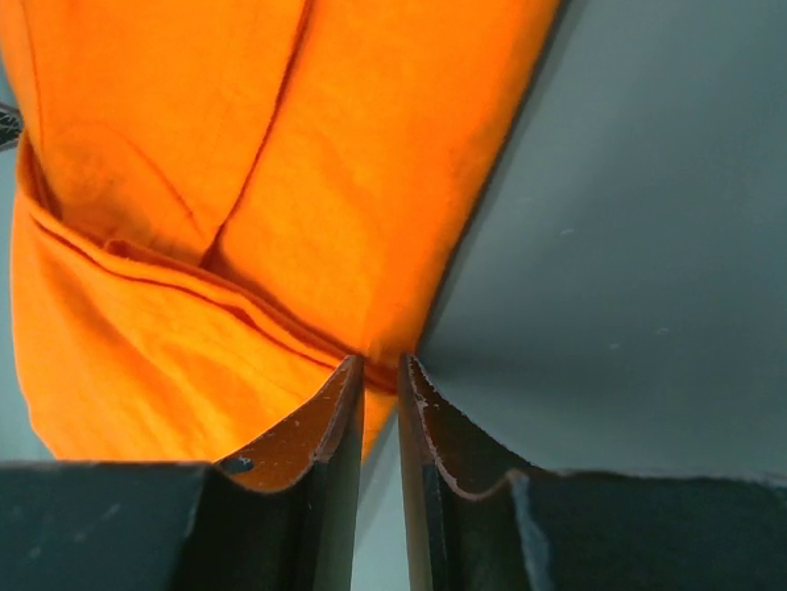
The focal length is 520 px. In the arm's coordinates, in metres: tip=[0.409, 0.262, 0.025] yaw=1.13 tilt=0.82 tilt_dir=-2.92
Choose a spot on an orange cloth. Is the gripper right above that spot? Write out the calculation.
Orange cloth: pixel (256, 153)
Spot straight below the gripper: (383, 363)
Error right in the picture ≈ -0.040 m
Error up in the picture ≈ 0.059 m
Picture right, in the arm's axes = (cos(yaw), sin(yaw)) = (cos(1.13), sin(1.13)) = (0.427, 0.904)
Picture up, in the arm's axes = (-sin(yaw), cos(yaw)) = (-0.904, 0.427)
Move = error right × picture right + error up × picture up = -0.040 × (0.427, 0.904) + 0.059 × (-0.904, 0.427) = (-0.070, -0.011) m
New position = tip + move = (0.409, 0.262) + (-0.070, -0.011) = (0.339, 0.251) m
Distance to move = √((-0.070)² + (-0.011)²) = 0.071 m
Lined up (within 0.02 m)? 0.071 ≥ 0.02, so no
